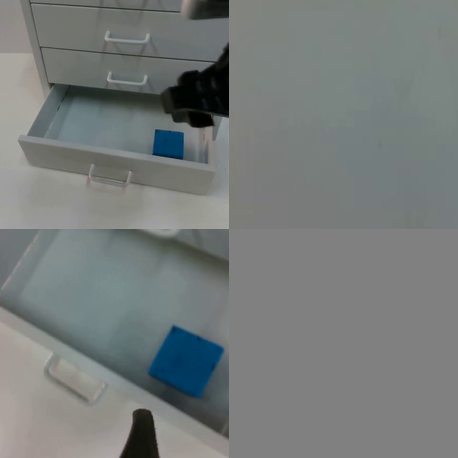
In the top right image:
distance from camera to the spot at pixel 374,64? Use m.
0.498 metres
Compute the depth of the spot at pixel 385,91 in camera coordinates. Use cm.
48.5 centimetres
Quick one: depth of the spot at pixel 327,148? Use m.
0.472 metres
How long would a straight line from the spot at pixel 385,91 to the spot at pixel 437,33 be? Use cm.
6.5 centimetres
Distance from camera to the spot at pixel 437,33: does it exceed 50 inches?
No
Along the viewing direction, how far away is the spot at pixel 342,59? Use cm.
50.7 centimetres
